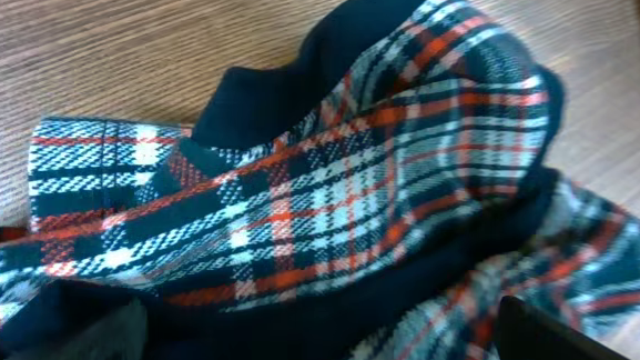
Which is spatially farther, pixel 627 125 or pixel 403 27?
pixel 627 125

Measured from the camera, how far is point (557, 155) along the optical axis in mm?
250

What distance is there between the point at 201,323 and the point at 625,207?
337mm

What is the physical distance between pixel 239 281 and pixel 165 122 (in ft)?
0.25

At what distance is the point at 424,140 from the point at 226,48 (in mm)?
94

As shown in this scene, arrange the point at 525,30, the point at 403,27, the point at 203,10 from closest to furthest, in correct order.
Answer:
the point at 403,27 < the point at 203,10 < the point at 525,30

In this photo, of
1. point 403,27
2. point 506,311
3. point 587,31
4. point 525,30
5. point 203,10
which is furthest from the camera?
point 587,31

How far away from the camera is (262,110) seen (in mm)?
137

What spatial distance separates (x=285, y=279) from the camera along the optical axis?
0.394ft

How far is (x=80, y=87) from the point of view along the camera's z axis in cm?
13.8

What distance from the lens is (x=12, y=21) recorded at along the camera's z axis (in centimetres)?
12.9

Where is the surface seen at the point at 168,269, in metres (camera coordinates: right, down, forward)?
(-0.046, 0.027, 0.109)

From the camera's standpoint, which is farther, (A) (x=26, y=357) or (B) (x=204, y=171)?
(B) (x=204, y=171)

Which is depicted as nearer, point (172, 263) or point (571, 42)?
point (172, 263)

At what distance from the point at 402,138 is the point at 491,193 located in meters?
0.04

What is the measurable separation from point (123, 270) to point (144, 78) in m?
0.08

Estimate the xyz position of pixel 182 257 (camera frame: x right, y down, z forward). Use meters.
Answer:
(-0.042, 0.024, 0.111)

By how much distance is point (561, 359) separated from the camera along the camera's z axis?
6.9 cm

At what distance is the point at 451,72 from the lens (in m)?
0.13

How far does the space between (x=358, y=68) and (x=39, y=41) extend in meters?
0.12

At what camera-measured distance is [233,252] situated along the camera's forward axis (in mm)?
116

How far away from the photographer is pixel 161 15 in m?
0.15

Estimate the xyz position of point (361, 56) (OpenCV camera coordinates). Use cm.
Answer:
(1.5, -4.6, 13.5)
